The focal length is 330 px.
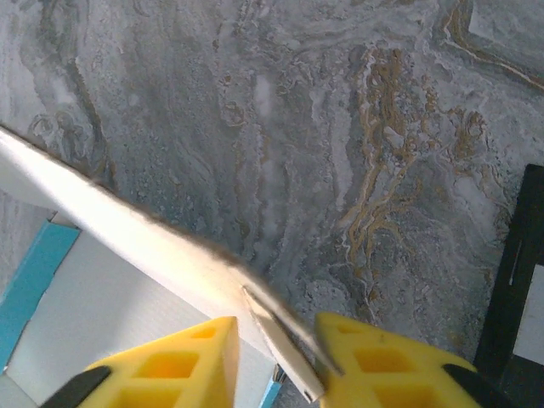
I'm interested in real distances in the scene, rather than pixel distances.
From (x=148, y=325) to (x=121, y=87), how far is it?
0.197 meters

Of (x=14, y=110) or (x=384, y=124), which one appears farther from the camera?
(x=14, y=110)

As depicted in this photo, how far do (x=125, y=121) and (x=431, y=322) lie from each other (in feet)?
0.872

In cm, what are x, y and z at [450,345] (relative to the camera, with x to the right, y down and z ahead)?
(9.8, 7.8, 18.1)

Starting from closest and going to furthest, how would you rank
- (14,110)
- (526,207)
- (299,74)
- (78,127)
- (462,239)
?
(526,207)
(462,239)
(299,74)
(78,127)
(14,110)

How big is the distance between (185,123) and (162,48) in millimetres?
76

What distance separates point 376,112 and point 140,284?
0.203m

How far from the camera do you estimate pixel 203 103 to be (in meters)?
0.255

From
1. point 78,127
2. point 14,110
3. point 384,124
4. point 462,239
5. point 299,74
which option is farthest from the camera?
point 14,110

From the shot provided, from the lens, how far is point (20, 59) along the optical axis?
0.325 meters

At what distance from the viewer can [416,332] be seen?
18.7 centimetres

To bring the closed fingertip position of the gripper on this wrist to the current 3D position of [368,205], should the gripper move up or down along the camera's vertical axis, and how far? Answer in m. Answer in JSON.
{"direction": "up", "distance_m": 0.035}

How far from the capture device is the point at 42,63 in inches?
12.42

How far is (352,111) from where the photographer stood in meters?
0.221

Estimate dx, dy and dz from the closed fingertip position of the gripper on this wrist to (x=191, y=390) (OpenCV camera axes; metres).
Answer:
(-0.015, -0.003, -0.037)

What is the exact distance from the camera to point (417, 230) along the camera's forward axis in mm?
197

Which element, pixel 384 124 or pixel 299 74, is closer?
pixel 384 124

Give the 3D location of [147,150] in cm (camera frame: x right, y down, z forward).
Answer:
(-10.0, -4.3, 26.2)

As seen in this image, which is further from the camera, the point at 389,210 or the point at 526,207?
the point at 389,210

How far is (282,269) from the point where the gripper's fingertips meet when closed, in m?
0.122

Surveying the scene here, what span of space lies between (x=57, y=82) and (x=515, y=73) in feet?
1.194

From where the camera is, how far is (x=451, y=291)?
7.31 inches

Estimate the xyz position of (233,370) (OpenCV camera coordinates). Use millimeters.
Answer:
(-10, 43, 86)

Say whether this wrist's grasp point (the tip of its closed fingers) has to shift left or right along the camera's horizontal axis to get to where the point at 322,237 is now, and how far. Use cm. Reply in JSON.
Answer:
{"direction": "right", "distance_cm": 3.0}

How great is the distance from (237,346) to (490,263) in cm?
15.9

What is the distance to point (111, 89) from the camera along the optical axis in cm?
28.5

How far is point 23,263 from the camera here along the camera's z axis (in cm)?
24.2
